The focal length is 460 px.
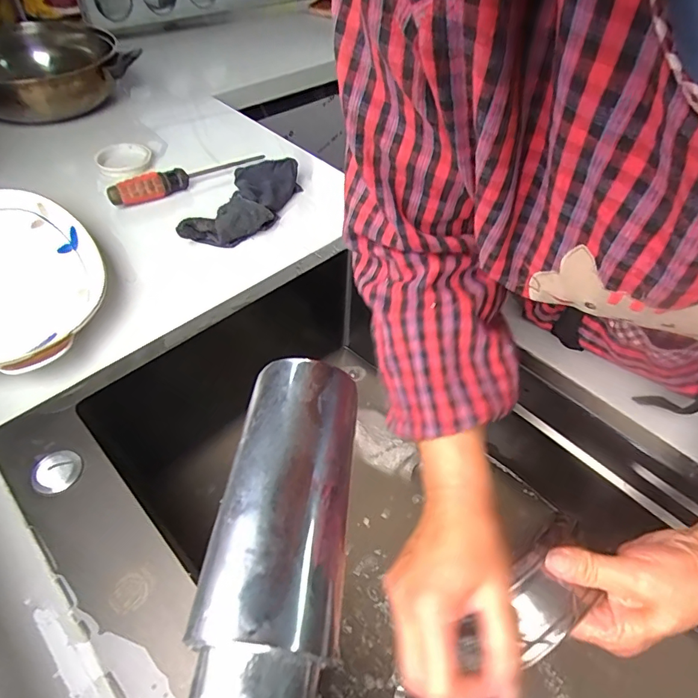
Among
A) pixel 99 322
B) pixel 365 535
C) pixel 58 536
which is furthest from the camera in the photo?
pixel 365 535

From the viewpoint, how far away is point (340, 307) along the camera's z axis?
638 mm

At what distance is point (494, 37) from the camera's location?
183 millimetres

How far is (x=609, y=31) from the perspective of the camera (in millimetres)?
170

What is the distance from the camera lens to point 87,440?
15.54 inches

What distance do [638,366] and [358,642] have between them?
379 mm

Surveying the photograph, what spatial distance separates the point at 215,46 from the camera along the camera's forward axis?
1.14 metres

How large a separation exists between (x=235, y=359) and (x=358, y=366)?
208 millimetres

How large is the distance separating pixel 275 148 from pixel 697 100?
1.27 m

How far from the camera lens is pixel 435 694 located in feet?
1.42

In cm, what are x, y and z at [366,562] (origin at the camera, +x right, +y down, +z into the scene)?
(1.9, 24.2, 51.6)

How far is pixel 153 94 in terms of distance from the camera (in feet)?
3.33

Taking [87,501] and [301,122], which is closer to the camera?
[87,501]

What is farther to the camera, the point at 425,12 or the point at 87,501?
the point at 87,501

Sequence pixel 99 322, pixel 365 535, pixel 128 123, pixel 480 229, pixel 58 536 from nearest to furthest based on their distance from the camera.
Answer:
pixel 480 229, pixel 58 536, pixel 99 322, pixel 365 535, pixel 128 123

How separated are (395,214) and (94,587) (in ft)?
1.12

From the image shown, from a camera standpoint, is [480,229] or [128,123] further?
[128,123]

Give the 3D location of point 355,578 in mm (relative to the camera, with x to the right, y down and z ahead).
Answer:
(7, 253, 503)

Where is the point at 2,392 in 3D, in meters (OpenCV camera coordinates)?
(-0.312, 0.039, 0.409)

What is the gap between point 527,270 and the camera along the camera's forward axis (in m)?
0.30

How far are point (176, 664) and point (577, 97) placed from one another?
0.39 meters

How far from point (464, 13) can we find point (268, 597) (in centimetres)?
21.2

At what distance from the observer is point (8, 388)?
16.16 inches
